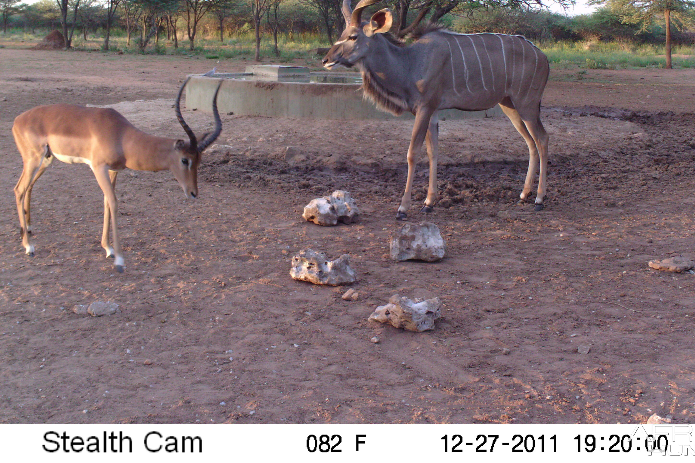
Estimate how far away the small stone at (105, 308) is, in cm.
369.1
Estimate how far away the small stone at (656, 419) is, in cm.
272.3
